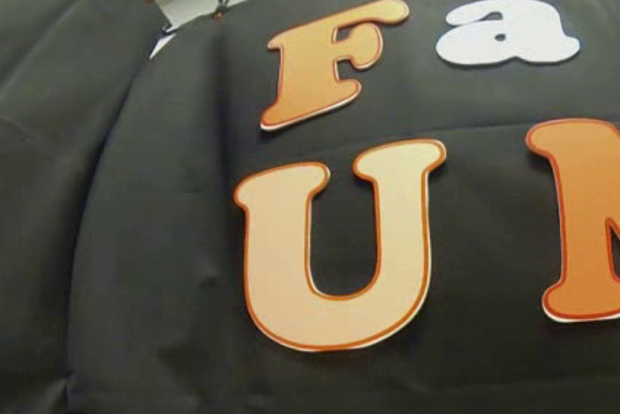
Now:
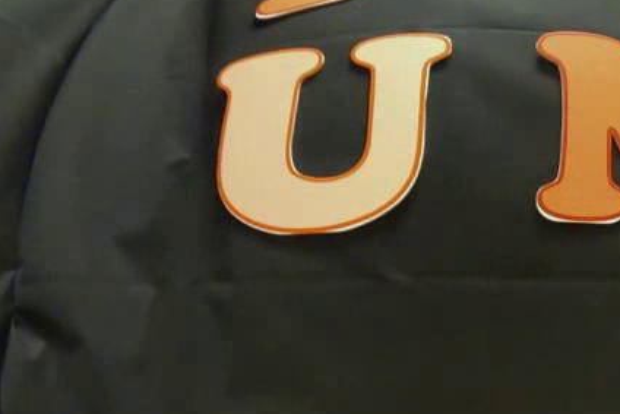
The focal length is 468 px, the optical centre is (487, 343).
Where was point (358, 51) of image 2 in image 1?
[360, 164]
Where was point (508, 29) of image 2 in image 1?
[497, 126]
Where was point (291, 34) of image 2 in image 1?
[296, 146]
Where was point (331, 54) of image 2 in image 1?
[335, 168]
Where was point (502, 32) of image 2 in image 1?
[492, 130]
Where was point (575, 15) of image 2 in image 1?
[560, 99]
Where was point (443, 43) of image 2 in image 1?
[437, 148]
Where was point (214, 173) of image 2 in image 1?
[242, 292]
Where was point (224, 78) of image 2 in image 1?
[240, 195]
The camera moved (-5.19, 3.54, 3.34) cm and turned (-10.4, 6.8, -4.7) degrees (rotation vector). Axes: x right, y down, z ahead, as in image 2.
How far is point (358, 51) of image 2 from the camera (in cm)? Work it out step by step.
Same point in image 1: (360, 164)
Lens distortion: too large to triangulate
Estimated depth ≈ 53.6 cm
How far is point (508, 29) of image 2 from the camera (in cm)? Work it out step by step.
Same point in image 1: (497, 126)
Lens distortion: too large to triangulate
Estimated depth ≈ 56.0 cm
